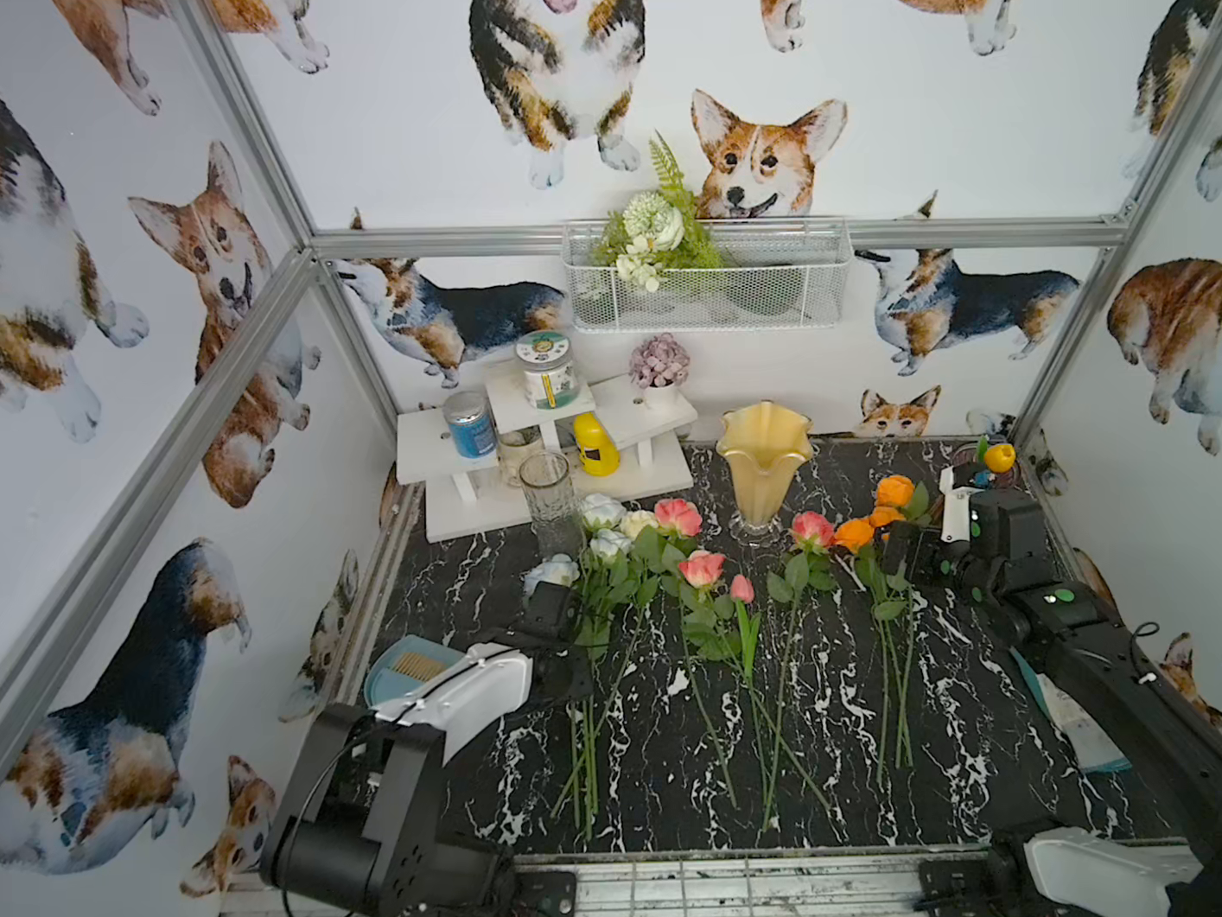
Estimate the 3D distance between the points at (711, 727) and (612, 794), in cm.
15.6
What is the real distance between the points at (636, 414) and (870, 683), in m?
0.56
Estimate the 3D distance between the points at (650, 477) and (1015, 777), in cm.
72.6
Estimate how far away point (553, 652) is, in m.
0.69
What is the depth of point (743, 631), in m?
0.96
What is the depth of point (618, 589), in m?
1.00
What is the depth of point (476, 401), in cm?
98.2
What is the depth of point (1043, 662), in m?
0.57
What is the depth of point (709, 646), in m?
0.95
